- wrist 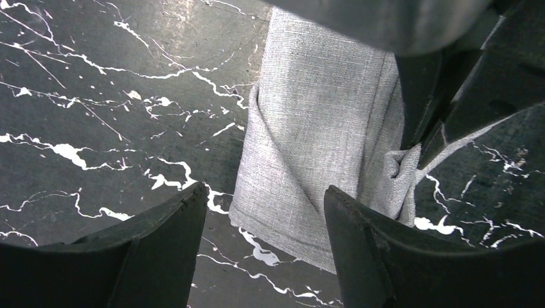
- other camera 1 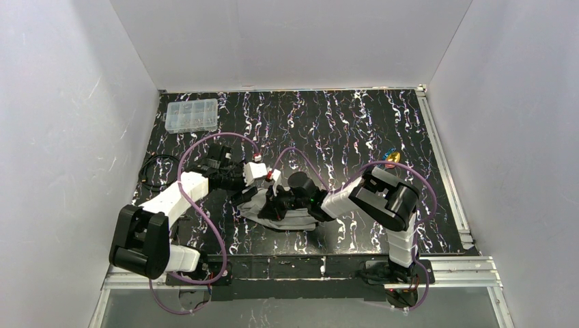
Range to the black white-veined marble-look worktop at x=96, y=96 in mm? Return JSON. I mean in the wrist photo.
{"result_mm": 192}
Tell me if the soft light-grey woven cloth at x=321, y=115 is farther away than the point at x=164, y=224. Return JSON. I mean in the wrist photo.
{"result": true}
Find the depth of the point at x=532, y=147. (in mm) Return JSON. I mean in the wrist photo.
{"result_mm": 172}
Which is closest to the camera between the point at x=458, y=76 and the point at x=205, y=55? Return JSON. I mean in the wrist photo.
{"result": "point at x=458, y=76"}
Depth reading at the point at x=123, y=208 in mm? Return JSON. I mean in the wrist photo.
{"result_mm": 206}
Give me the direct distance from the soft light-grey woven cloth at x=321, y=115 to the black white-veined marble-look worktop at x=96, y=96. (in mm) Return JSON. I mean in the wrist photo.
{"result_mm": 155}
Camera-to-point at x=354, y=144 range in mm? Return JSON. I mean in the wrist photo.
{"result_mm": 168}
